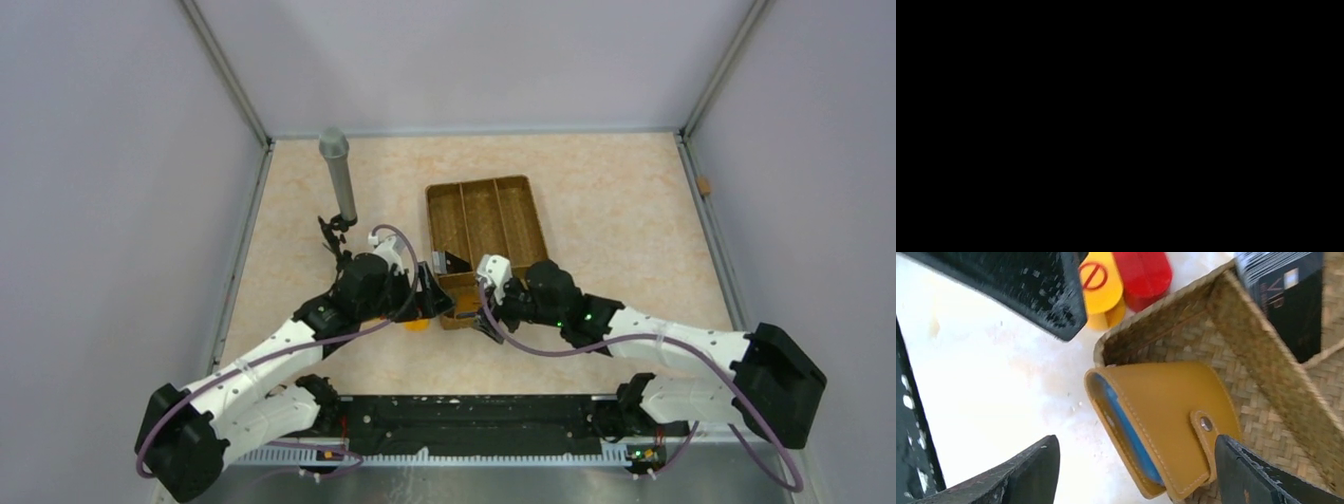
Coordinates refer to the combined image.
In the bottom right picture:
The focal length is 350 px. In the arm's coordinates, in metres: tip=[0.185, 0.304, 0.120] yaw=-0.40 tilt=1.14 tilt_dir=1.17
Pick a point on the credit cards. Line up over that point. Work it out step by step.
Credit cards: at (1286, 283)
Going straight down, the gripper lands at: (1137, 450)
Gap right in the image: about 0.094 m
Gap up in the image: about 0.108 m
Image right, in the arm's axes = (cos(yaw), sin(yaw)) = (cos(-0.40), sin(-0.40)) = (0.921, -0.389)
Image up, in the arm's axes = (-sin(yaw), cos(yaw)) = (0.389, 0.921)
Move = gap right * image right + gap up * image up = 0.094 * (0.921, -0.389) + 0.108 * (0.389, 0.921) = (0.129, 0.063) m
Goal = tip + move = (0.185, 0.304) + (0.129, 0.063) = (0.314, 0.367) m
Length of the move = sqrt(0.129^2 + 0.063^2) = 0.144 m
Already lined up (within 0.02 m)? 0.144 >= 0.02, so no
